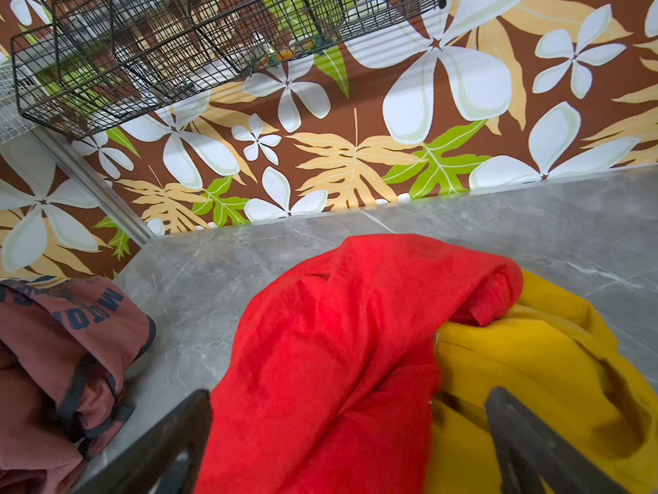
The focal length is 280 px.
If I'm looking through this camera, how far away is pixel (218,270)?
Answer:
22.9 inches
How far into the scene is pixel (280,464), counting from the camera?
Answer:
6.4 inches
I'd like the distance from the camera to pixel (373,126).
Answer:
18.5 inches
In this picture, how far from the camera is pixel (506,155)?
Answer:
17.4 inches
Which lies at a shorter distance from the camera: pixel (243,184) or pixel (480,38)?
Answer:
Pixel (480,38)
